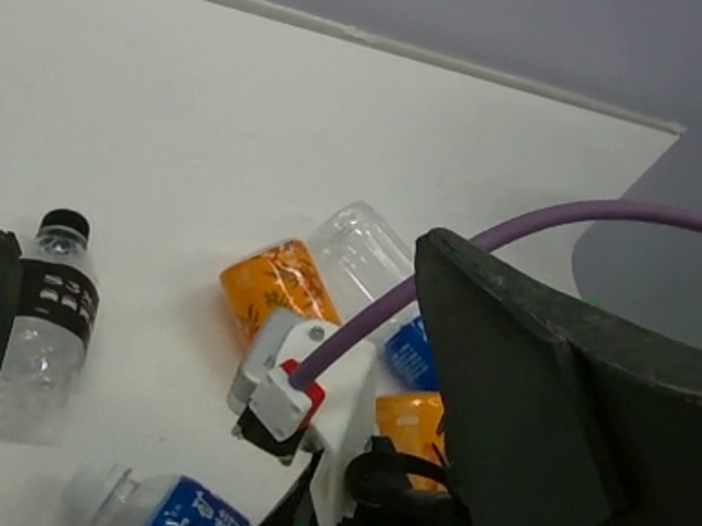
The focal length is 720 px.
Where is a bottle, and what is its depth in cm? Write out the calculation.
Position in the image: (59, 288)
Opposite edges: (27, 441), (74, 211)
Apparent size = √((74 − 27)² + (441 − 211)²) = 235 px
Actual size ≈ 13.9 cm
Distance = focal length × actual size ÷ apparent size = 720 × 13.9 ÷ 235 = 42.6 cm
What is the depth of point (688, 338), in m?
0.579
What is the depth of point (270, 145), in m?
0.629
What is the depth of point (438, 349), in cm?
13.3
